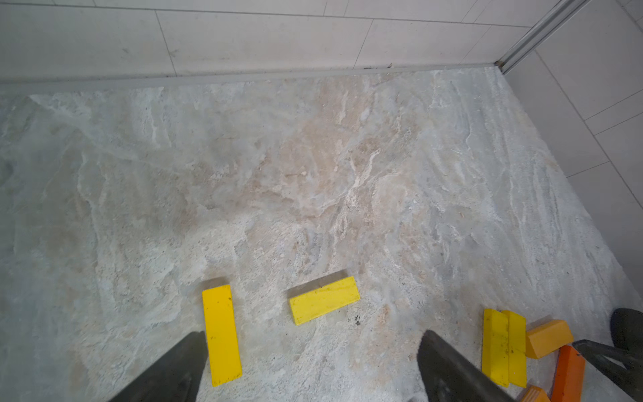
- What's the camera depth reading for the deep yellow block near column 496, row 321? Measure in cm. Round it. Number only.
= 33
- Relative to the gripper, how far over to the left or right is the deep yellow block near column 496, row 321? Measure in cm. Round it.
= right: 27
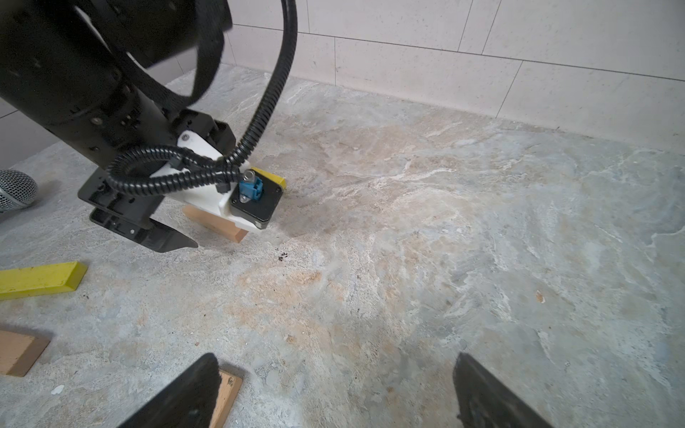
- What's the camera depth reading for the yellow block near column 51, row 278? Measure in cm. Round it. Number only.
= 26
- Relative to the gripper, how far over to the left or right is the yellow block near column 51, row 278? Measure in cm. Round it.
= left: 31
